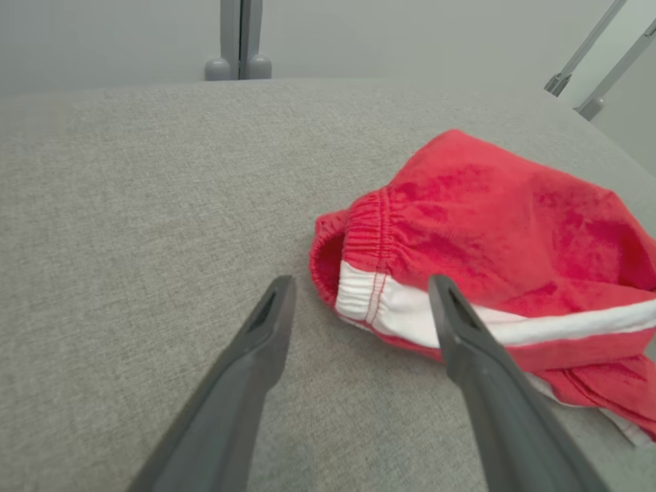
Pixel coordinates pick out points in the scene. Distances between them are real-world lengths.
1. Judging from the image, how far is the spot at x=133, y=415 from the spot at x=648, y=72?
about 120.4 cm
2. Compared to the spot at x=401, y=157, how much farther from the lens is the spot at x=622, y=54?
about 53.1 cm
3. is the spot at x=133, y=415 nearer to camera compared to the spot at x=632, y=31
yes
4. In three-dimensional space, how far apart are the spot at x=622, y=54 and the spot at x=401, y=157?
about 102.2 cm
